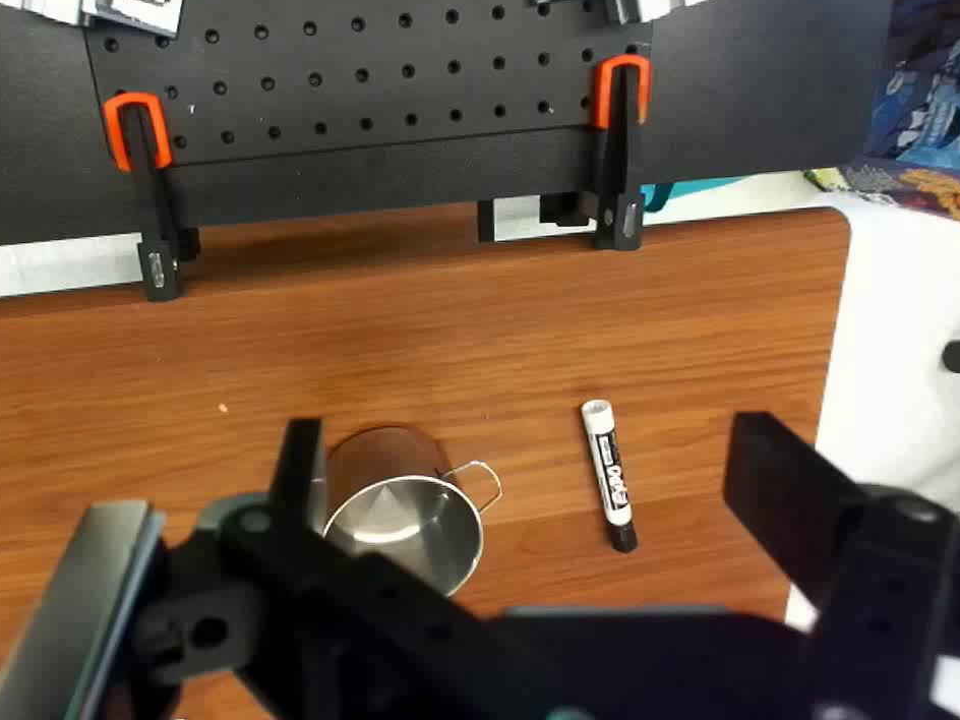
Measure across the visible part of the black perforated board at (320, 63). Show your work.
Actual span ≈ 30.1 cm
Edges: (97, 84), (650, 32)
Span in the image = √((650 − 97)² + (84 − 32)²) = 555 px
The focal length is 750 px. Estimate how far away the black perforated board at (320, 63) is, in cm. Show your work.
Depth = focal length × actual span / span in the image = 750 × 30.1 / 555 = 40.7 cm
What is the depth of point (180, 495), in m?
0.476
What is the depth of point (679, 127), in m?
0.447
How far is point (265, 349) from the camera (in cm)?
44.8
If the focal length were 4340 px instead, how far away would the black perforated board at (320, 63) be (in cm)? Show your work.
Depth = focal length × actual span / span in the image = 4340 × 30.1 / 555 = 235.4 cm
